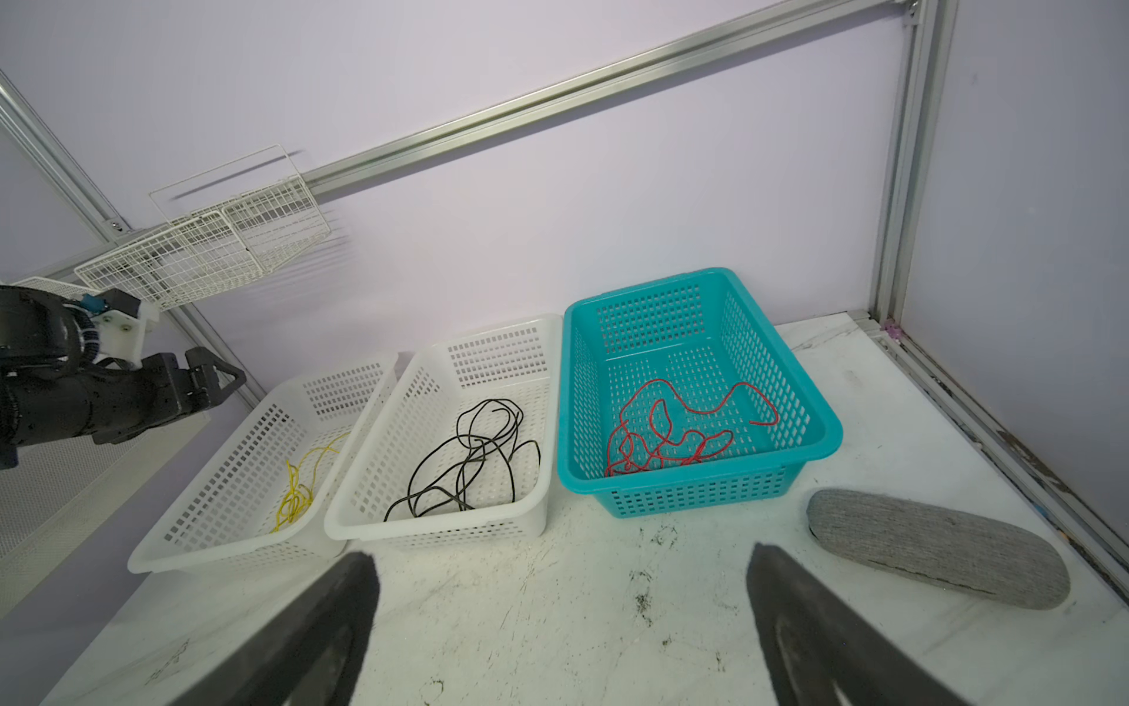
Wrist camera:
Q: Is the width of the teal basket at pixel (684, 329) above 4 inches?
A: yes
Q: How far is the white perforated plastic basket at pixel (213, 533) from me, looking through this camera? Measure in inches.
A: 22.3
